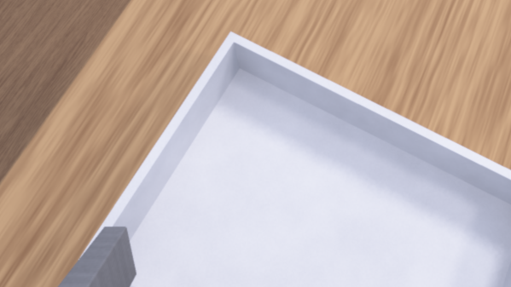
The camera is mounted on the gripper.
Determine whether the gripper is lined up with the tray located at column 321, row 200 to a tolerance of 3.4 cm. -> nope
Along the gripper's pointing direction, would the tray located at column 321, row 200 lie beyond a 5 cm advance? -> yep
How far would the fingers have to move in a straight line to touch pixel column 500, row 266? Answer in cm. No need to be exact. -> around 17 cm
